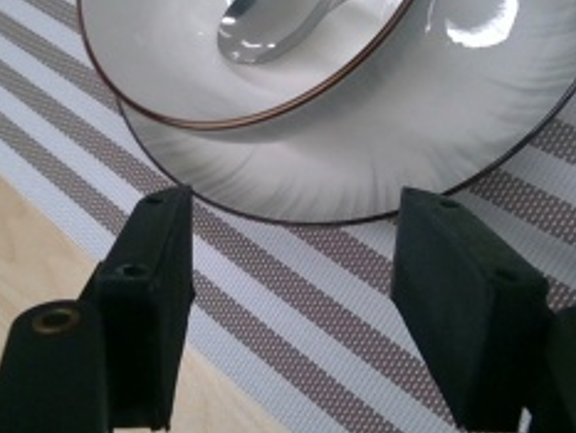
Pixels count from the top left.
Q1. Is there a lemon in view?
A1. no

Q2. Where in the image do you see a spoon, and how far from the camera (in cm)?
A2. column 300, row 3, 19 cm

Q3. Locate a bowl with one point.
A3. column 152, row 3

